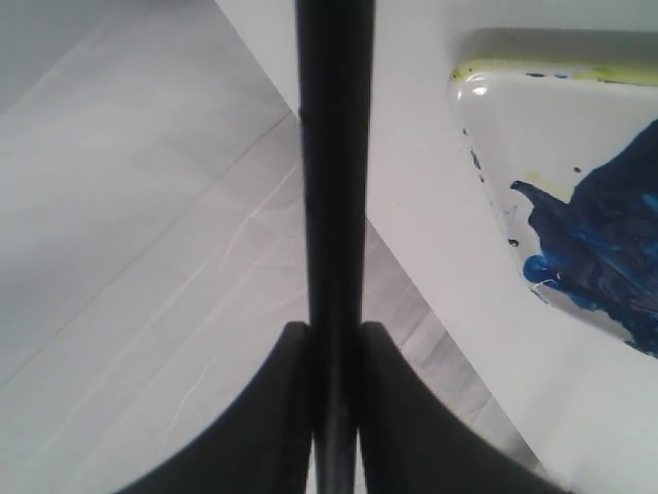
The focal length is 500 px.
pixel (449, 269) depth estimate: 467 mm
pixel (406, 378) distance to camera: 90 mm
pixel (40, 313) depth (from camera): 465 mm
